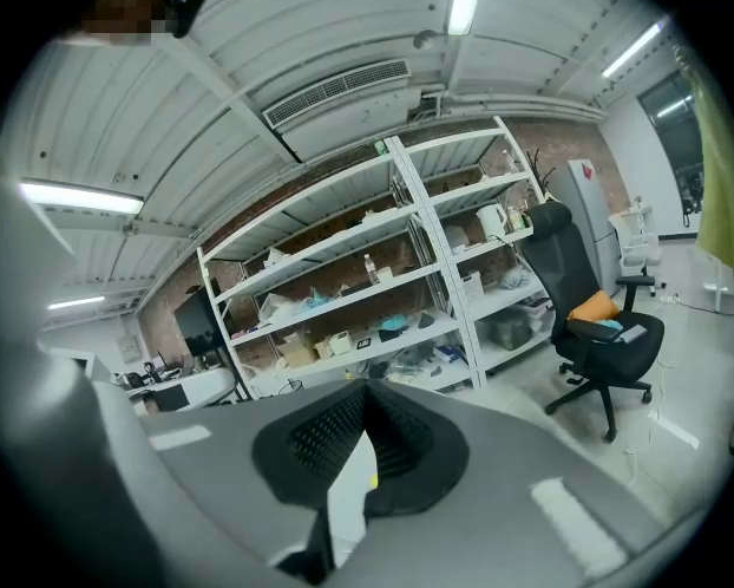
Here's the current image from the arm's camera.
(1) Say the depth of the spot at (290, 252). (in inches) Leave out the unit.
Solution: 70.6
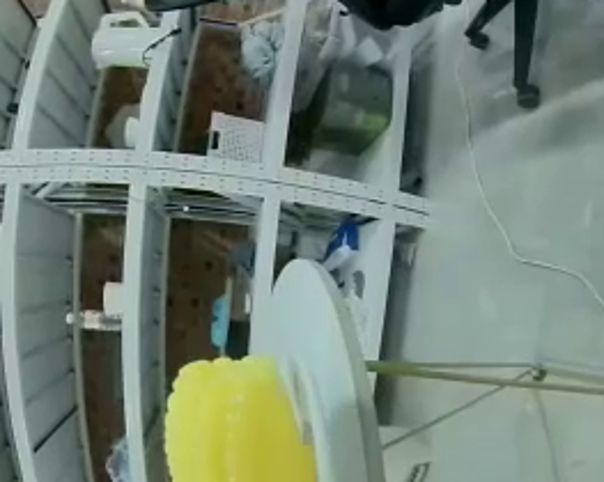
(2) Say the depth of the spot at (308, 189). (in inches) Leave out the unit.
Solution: 45.1
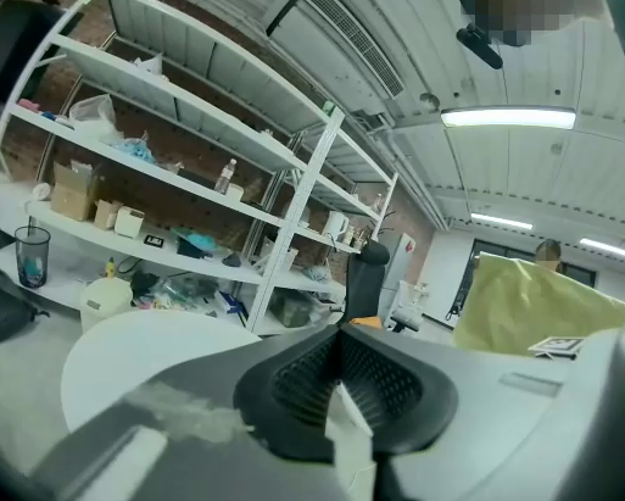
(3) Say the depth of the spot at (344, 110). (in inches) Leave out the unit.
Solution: 66.1
